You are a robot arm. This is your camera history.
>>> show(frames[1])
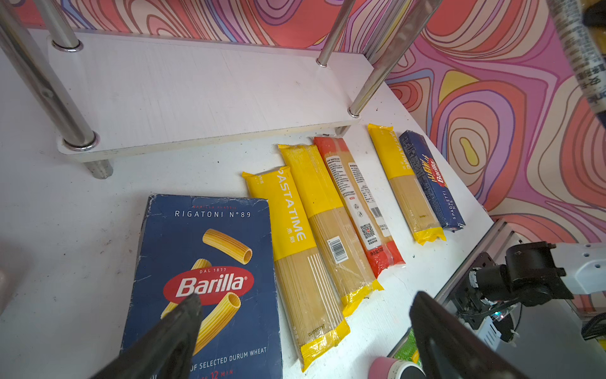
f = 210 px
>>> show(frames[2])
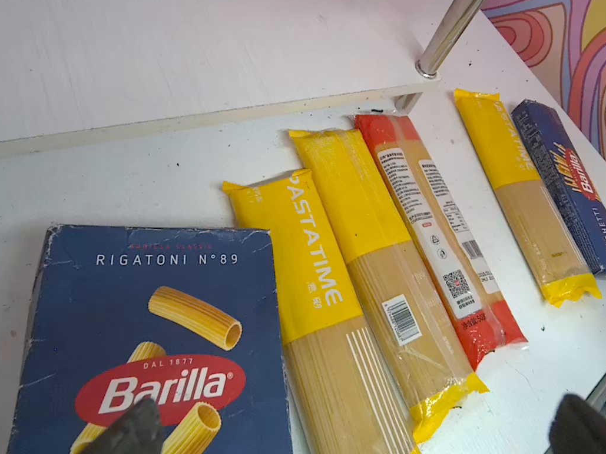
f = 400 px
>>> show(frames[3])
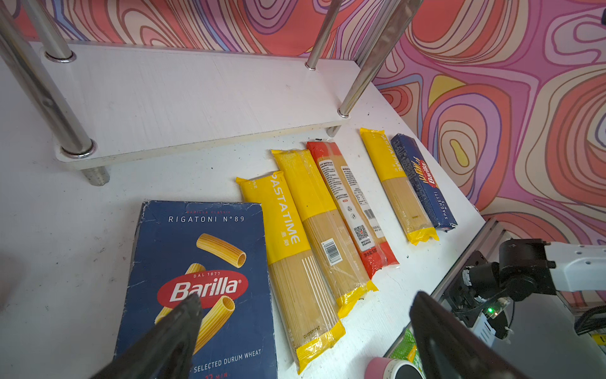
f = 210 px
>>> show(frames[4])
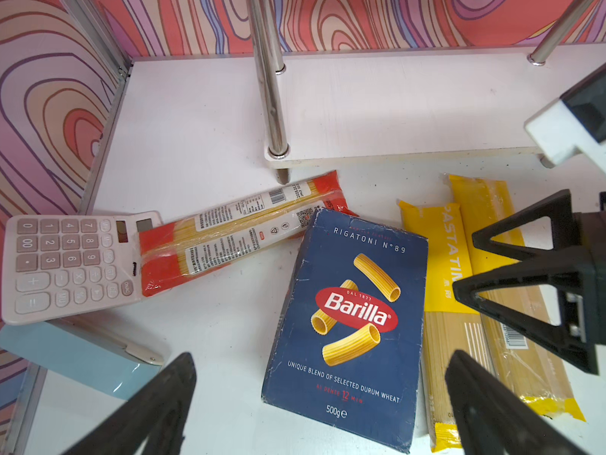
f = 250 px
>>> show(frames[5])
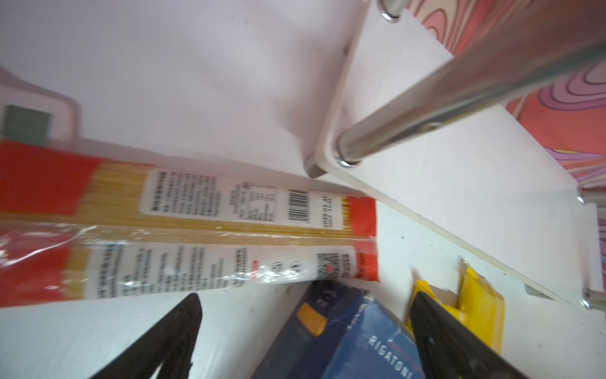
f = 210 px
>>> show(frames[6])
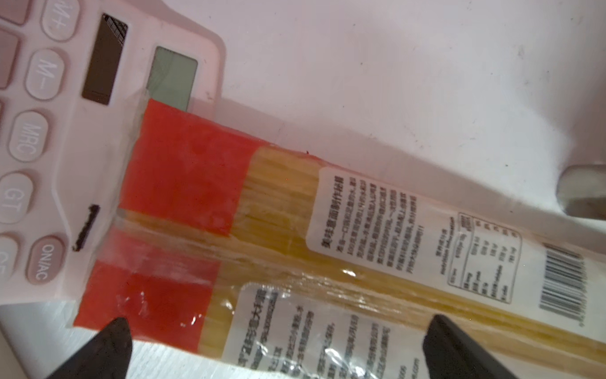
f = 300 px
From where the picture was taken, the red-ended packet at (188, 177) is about 118 millimeters away.
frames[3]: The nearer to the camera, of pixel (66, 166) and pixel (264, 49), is pixel (66, 166).
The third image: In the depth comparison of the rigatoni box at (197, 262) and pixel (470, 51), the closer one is the rigatoni box at (197, 262).
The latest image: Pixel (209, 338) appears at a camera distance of 122 millimeters.
